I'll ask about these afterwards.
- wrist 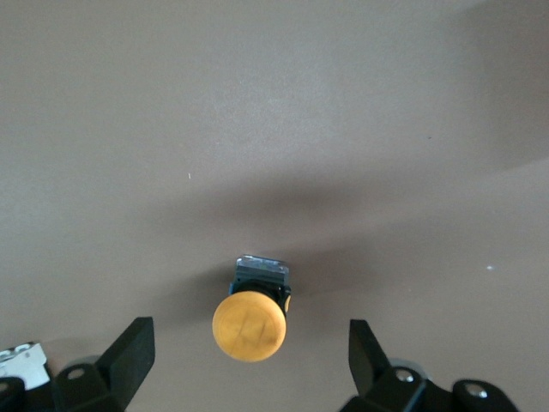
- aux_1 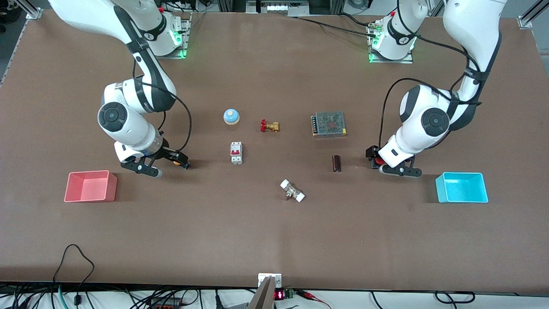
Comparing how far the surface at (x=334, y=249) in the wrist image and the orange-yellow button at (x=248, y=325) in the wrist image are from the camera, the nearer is the orange-yellow button at (x=248, y=325) in the wrist image.
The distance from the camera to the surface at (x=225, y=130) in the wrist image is 233 millimetres.
